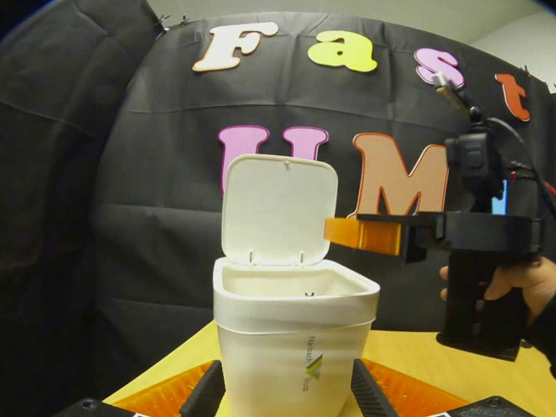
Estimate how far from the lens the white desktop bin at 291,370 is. 9.5 in
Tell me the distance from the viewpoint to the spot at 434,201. 26.0 in
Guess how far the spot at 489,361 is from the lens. 13.8 in
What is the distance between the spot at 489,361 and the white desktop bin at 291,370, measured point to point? 21.4 in
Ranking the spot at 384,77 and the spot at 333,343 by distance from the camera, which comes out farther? the spot at 384,77
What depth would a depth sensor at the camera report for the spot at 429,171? 25.6 in
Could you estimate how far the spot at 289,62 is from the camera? 28.4 in
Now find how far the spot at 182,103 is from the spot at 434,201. 34.1 in
